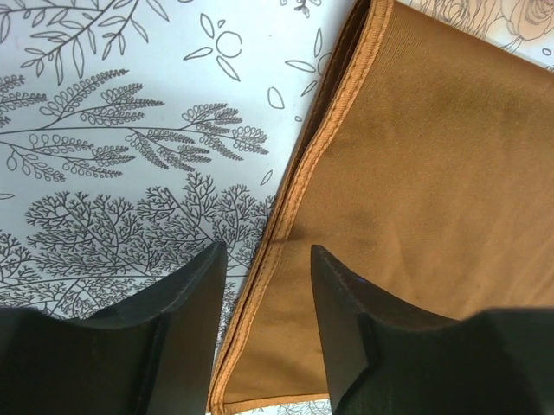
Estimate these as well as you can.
Relative to the camera, the surface at (380, 298) sits at a depth of nine centimetres.
Relative to the camera, the surface at (283, 209) sits at a depth of fifteen centimetres.
The distance between the lens and the surface at (502, 267) is twenty-two centimetres.
Measured from the camera, the surface at (487, 192) is eighteen centimetres away.
Looking through the camera, the surface at (343, 62) is about twelve centimetres away.
Going straight from the surface at (380, 298) to the surface at (283, 209) covers seven centimetres.
The distance separating the surface at (487, 192) and the surface at (397, 229) is roughly five centimetres.
The estimated distance from the surface at (343, 62) to the surface at (502, 267) is nineteen centimetres.
